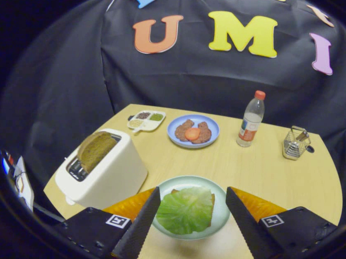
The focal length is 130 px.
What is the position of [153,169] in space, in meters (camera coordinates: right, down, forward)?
(-0.066, 0.143, 0.401)

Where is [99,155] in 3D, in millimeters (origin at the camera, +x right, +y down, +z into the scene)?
(-154, 57, 238)

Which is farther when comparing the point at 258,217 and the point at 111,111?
the point at 111,111

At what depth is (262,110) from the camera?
33.1cm

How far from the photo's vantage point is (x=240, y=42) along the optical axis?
0.46 m

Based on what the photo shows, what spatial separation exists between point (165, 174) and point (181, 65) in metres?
0.62

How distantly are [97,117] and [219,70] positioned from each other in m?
0.86

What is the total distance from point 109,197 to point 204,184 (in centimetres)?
23.8

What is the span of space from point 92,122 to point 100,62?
0.48 meters

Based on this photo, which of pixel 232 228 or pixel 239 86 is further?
pixel 239 86

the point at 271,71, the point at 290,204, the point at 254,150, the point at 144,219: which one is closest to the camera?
the point at 144,219

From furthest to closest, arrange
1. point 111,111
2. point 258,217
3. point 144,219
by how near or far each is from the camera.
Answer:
point 111,111, point 144,219, point 258,217

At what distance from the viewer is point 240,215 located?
3.18 inches

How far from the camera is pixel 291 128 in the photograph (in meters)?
0.33

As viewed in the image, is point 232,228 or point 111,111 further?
point 111,111

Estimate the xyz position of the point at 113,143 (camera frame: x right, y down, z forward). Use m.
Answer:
(-0.131, 0.033, 0.269)

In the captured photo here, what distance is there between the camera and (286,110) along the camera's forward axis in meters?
0.55

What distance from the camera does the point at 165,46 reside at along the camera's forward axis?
1.986 feet

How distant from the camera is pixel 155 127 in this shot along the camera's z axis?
22.34 inches

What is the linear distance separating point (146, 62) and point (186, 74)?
0.849 feet

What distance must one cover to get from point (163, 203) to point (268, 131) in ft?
1.78

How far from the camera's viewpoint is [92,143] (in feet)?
0.77

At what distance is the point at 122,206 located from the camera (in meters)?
0.09
